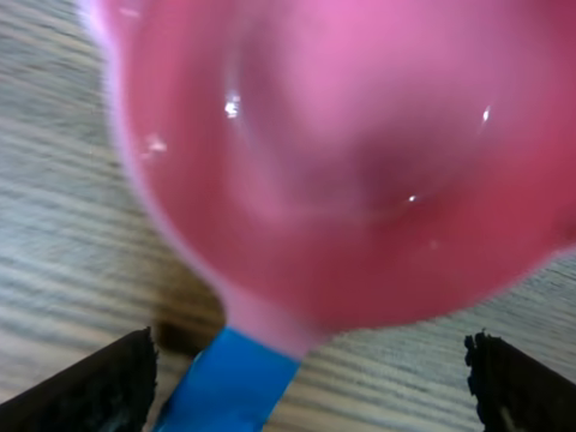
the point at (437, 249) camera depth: 0.07 m
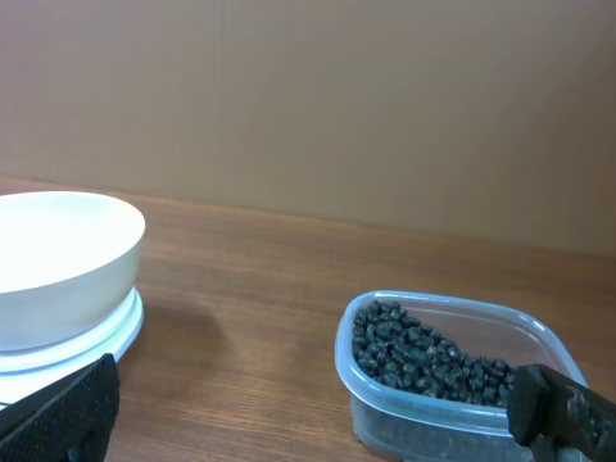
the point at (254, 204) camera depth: 0.65 m
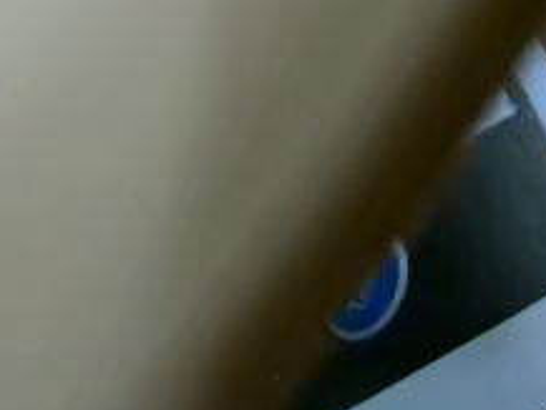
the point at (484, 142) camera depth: 0.11 m
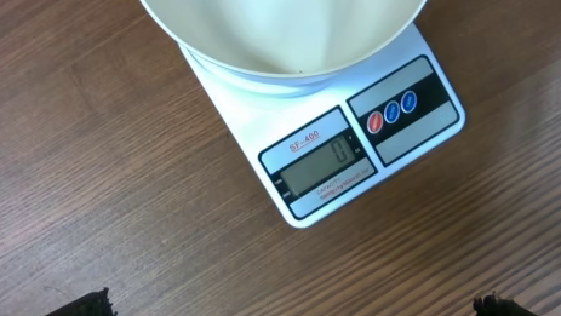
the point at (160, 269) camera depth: 0.29 m
